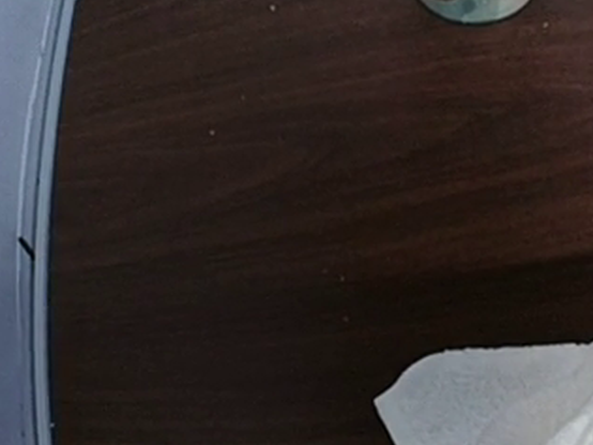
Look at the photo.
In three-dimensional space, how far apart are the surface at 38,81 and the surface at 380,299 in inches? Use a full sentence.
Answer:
The vector from the surface at 38,81 to the surface at 380,299 has a length of 13.5 inches.
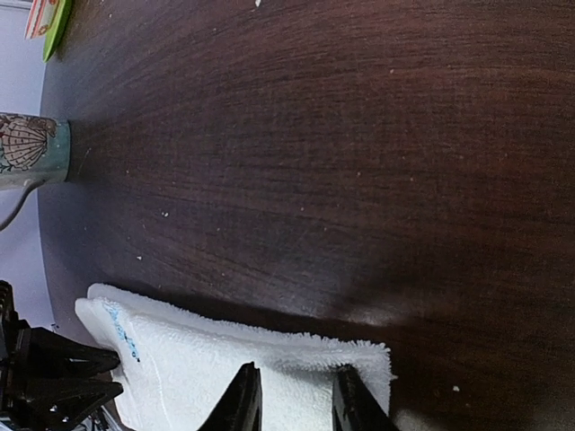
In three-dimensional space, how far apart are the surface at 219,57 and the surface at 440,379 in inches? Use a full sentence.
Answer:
The vector from the surface at 219,57 to the surface at 440,379 has a length of 5.9 inches.
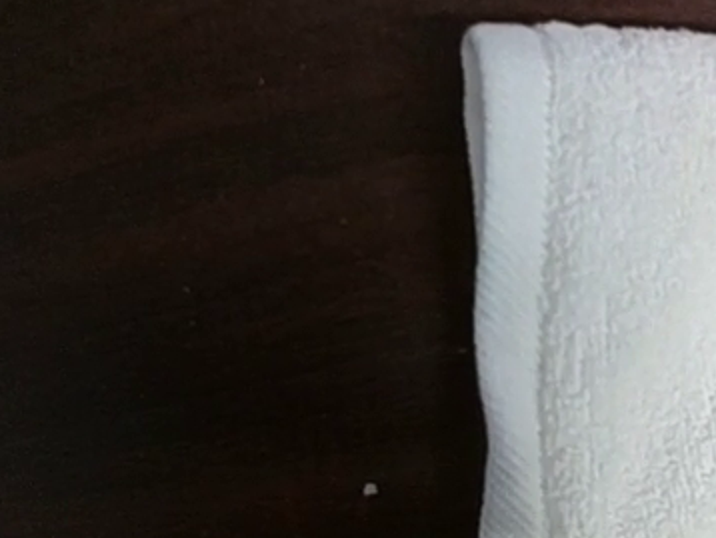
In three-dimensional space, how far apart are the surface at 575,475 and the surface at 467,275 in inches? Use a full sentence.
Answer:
The vector from the surface at 575,475 to the surface at 467,275 has a length of 1.7 inches.
